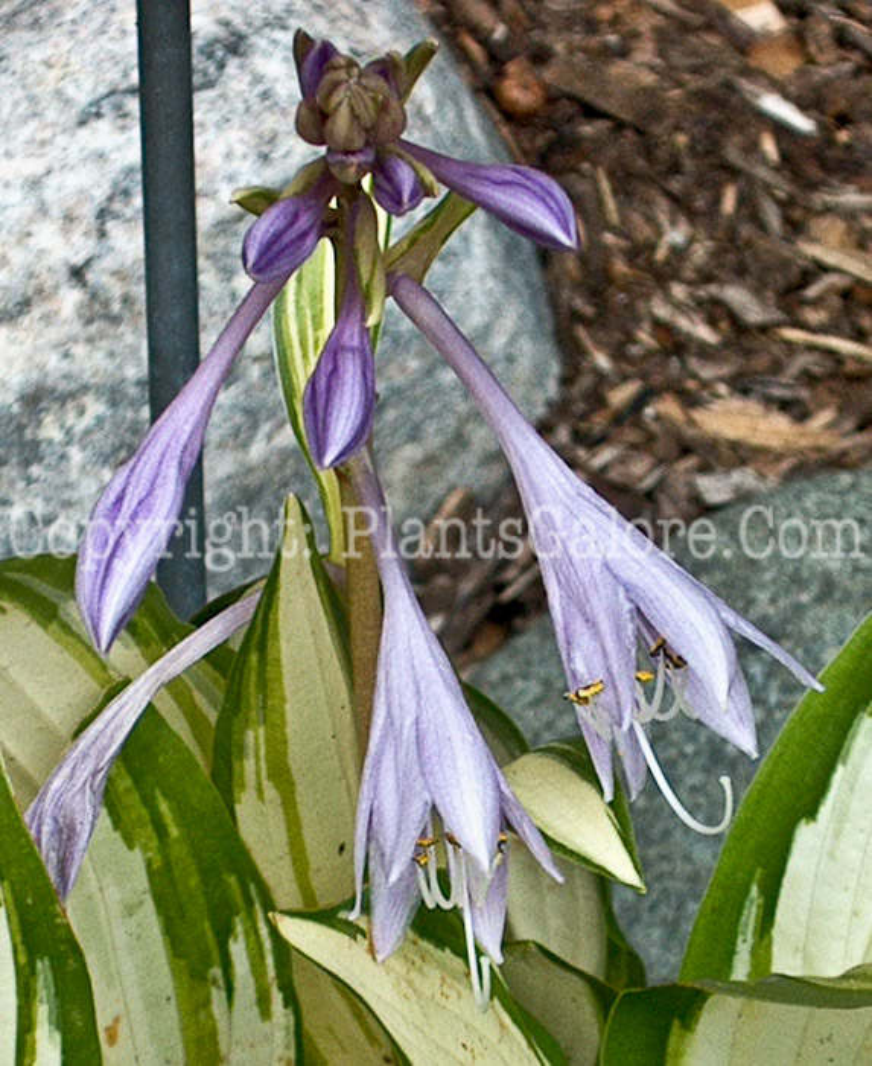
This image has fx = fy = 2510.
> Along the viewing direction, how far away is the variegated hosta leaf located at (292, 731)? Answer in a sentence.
That's 25.7 centimeters.
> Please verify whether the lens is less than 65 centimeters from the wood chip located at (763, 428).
Yep.
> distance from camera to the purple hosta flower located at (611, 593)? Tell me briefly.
Somewhere near 21.4 centimeters.
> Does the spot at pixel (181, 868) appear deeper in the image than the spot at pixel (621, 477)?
Nope.
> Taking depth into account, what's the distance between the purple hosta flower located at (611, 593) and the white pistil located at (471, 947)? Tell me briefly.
3.4 centimeters or so.
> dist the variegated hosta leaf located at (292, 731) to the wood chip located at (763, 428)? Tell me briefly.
Somewhere around 25.2 centimeters.
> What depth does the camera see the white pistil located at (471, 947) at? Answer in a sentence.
It's about 22.0 centimeters away.
